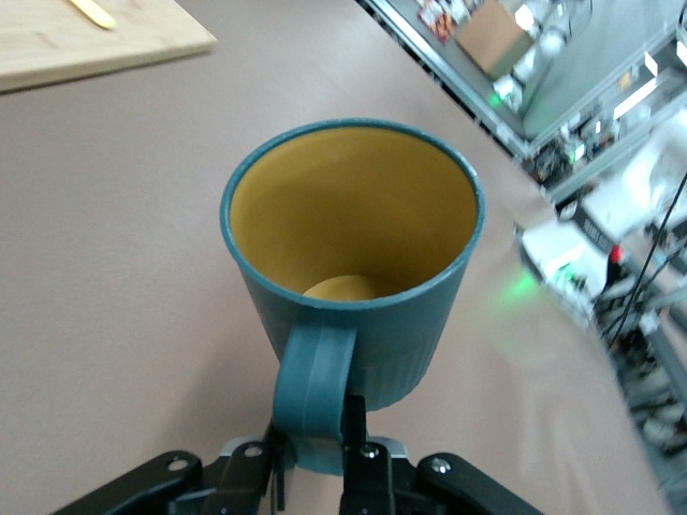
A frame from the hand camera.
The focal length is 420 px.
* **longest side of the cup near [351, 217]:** 10cm
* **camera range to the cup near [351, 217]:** 17cm
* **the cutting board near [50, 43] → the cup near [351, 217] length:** 34cm
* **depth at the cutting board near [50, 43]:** 34cm
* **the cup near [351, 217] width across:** 6cm
